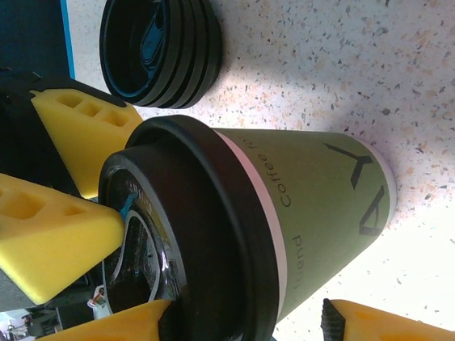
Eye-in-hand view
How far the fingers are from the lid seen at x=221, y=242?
28 millimeters.
